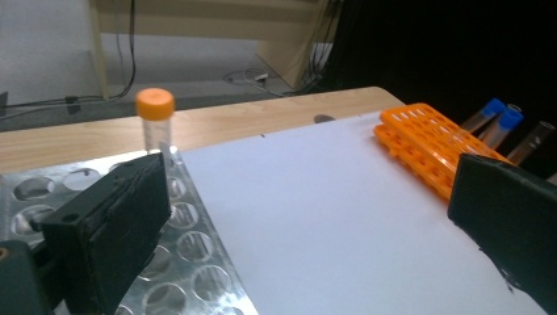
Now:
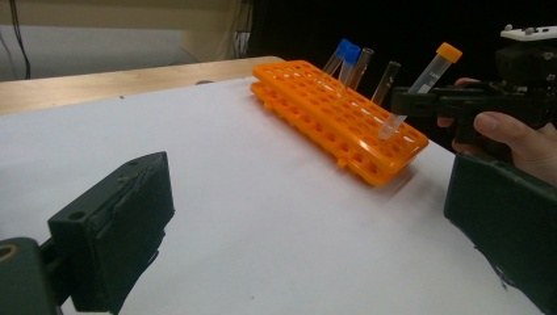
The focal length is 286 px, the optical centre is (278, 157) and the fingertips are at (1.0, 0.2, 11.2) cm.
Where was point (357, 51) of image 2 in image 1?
[519, 118]
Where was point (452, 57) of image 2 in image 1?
out of view
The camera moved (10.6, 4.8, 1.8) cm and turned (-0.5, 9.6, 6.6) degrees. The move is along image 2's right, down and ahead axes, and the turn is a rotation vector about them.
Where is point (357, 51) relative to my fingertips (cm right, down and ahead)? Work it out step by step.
Same point in image 1: (519, 118)
Lens distortion: small
Corrected for the turn = (519, 118) rotated by (0.5, -9.6, -6.6) degrees = (442, 98)
Shift in x = 442 − 357 = 85 px
Pixels from centre = 442 − 278 = 164 px
Depth = (focal length × move right − pixels from centre × move ahead) ÷ shift = (286 × 10.6 − 164 × 1.8) ÷ 85 = (3031.6 − 295.2) ÷ 85 = 2736.4 ÷ 85 = 32.2 cm
Right of the camera = (x − centre x) × depth ÷ focal length = (357 − 278) × 32.2 ÷ 286 = 8.9 cm
Down from the camera = (y − centre y) × depth ÷ focal length = (51 − 157) × 32.2 ÷ 286 = -11.9 cm
Offset = (right, down, depth) − fingertips = (8.9, -11.9, 32.2) − (1.0, 0.2, 11.2) = (7.9, -12.1, 21.0) cm
Between the fingers? no
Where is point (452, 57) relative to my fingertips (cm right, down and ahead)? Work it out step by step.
Same point in image 1: out of view, so can't triangulate
Estimated depth ≈ 26.5 cm
Right of the camera ≈ 16.3 cm
Down from the camera ≈ -9.4 cm
Offset = (right, down, depth) − fingertips = (16.3, -9.4, 26.5) − (1.0, 0.2, 11.2) = (15.3, -9.6, 15.3) cm
Between the fingers? no
